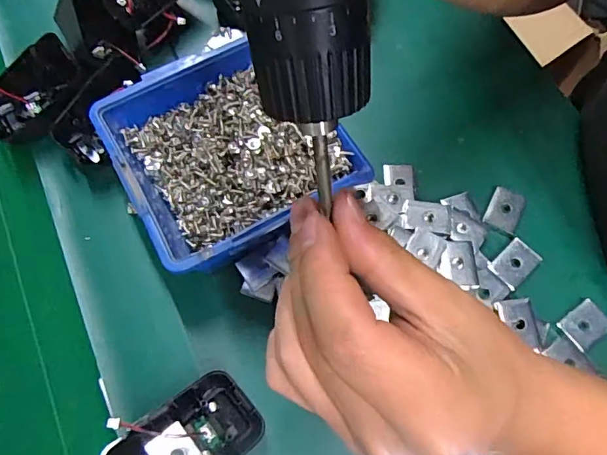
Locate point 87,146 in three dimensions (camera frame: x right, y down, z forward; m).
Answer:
(-0.140, -0.052, 0.317)

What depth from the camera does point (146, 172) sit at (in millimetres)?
282

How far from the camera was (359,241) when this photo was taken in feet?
0.561

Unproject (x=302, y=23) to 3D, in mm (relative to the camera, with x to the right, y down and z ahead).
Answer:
(0, -51, 121)

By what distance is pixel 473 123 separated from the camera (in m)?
0.334

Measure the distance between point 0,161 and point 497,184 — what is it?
330 millimetres

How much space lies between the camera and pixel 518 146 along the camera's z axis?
1.065 ft

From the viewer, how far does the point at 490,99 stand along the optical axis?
0.342 meters

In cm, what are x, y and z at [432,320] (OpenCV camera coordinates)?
(4.5, 3.2, 17.1)

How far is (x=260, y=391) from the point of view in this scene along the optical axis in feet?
0.884

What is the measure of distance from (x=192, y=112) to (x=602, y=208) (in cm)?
26.2

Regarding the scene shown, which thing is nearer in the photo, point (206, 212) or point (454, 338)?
point (454, 338)

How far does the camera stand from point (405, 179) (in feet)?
1.023

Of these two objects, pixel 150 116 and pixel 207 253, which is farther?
pixel 150 116

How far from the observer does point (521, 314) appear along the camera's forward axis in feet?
0.906

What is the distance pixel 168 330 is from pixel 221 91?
0.468 ft

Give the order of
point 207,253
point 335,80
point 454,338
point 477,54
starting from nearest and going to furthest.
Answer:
point 335,80, point 454,338, point 207,253, point 477,54

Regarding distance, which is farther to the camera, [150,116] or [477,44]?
[477,44]

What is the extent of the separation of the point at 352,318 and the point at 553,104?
0.887ft

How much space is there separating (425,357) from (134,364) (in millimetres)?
183

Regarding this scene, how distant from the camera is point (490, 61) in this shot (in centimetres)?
35.3

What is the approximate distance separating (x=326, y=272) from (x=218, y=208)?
0.480ft

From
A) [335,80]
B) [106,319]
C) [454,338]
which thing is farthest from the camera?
[106,319]
